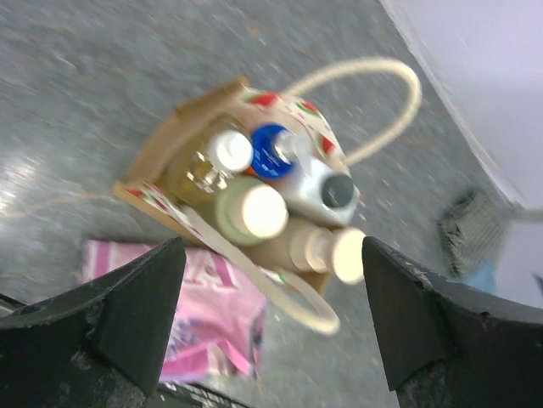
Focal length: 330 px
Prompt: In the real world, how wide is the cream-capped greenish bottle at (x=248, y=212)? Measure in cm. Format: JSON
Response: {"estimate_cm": 6.4}

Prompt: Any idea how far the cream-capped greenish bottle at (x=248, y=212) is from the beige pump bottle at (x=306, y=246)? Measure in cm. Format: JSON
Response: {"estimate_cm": 7.0}

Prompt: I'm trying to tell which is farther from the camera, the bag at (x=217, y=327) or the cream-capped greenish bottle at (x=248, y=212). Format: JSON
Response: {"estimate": "bag"}

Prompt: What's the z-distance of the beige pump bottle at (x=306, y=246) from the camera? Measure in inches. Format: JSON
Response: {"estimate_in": 12.5}

